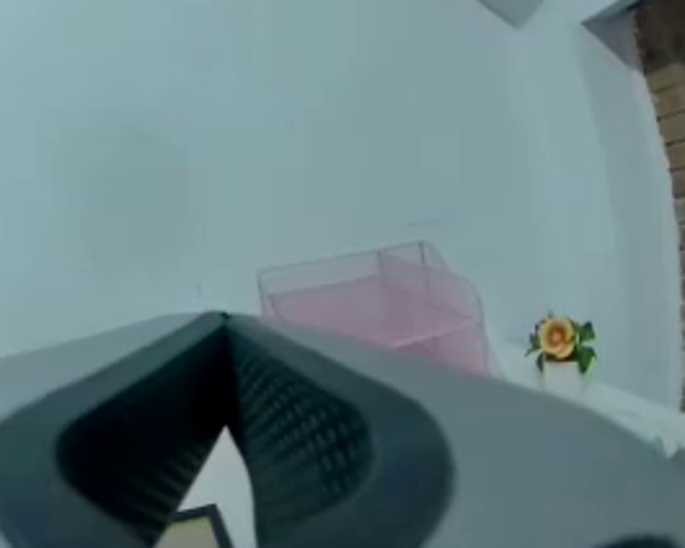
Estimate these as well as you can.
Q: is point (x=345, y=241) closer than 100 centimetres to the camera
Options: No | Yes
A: Yes
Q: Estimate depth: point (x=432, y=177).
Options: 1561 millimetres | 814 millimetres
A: 814 millimetres
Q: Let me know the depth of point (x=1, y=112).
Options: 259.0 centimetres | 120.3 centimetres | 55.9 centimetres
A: 55.9 centimetres
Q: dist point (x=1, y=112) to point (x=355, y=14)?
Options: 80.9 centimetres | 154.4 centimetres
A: 80.9 centimetres
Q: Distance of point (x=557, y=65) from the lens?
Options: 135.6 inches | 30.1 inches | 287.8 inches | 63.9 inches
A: 30.1 inches
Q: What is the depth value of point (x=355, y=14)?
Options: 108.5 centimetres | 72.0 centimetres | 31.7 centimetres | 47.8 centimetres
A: 72.0 centimetres
